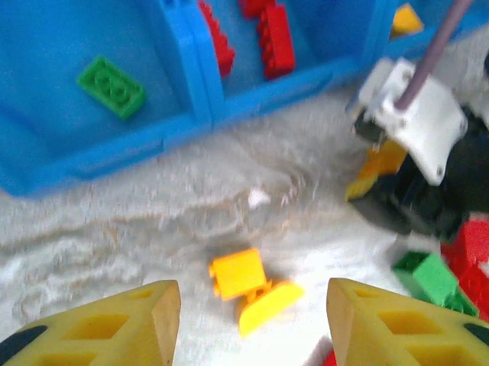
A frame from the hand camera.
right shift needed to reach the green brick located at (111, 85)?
nope
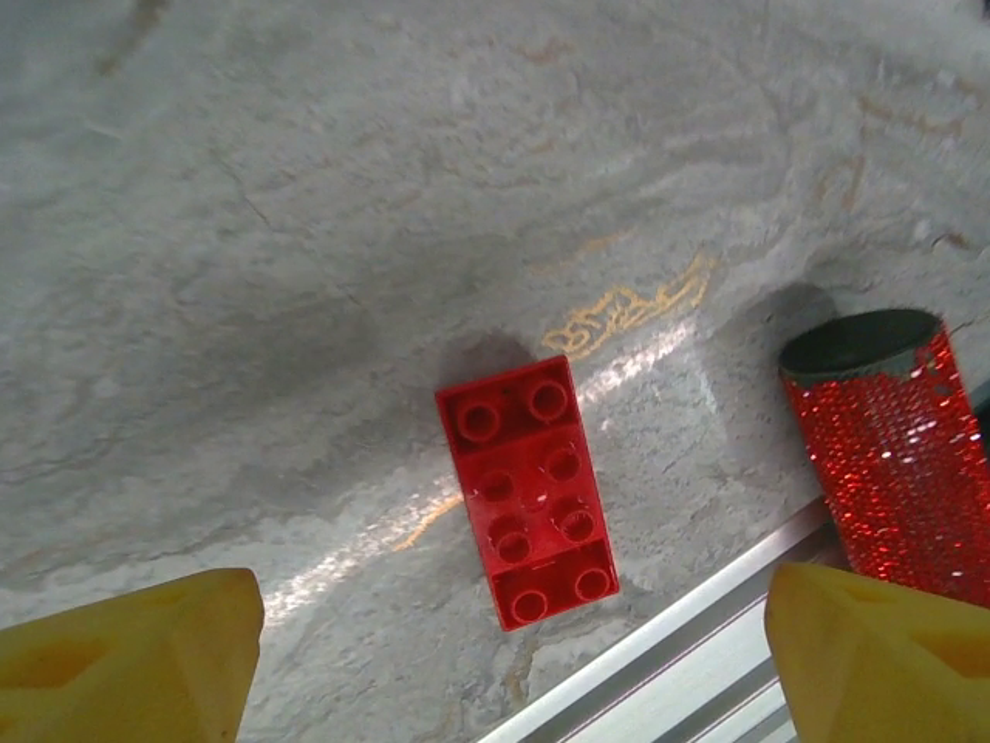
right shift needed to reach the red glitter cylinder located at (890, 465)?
yep
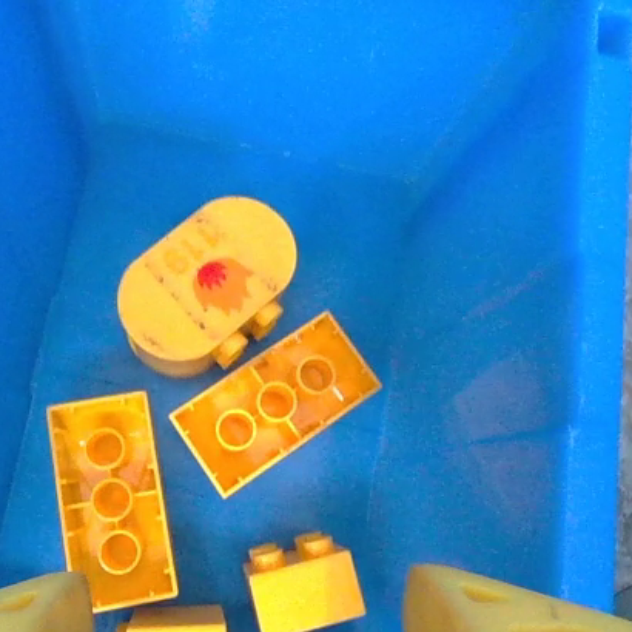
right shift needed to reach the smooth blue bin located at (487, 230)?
yep
